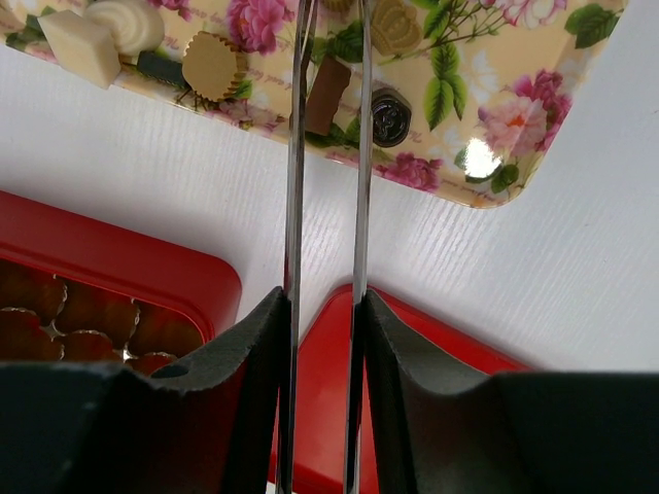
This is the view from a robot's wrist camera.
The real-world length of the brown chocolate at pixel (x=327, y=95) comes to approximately 3.5 cm.
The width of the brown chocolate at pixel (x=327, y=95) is 1.4 cm.
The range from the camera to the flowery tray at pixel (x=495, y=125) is 20.7 cm.
